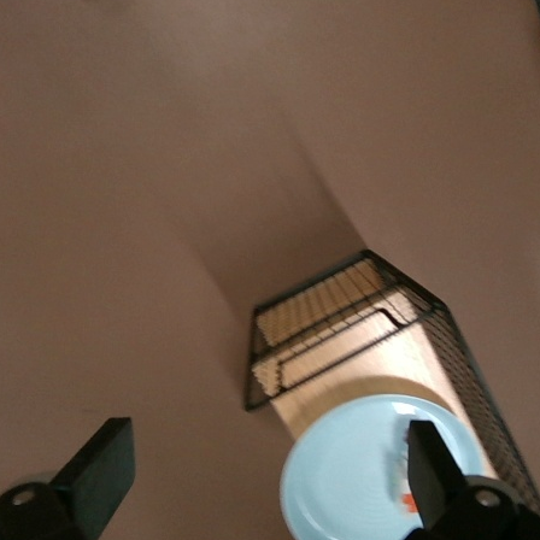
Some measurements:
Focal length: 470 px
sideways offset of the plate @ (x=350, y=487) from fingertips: right 5.7cm
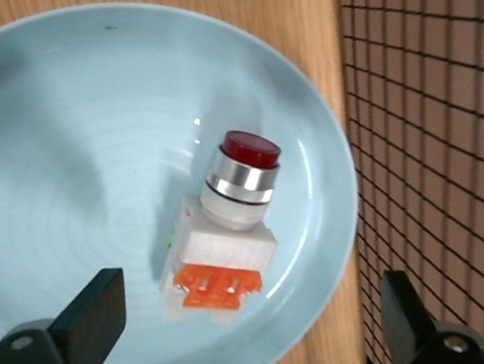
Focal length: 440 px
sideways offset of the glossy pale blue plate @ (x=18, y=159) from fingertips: left 9.1cm
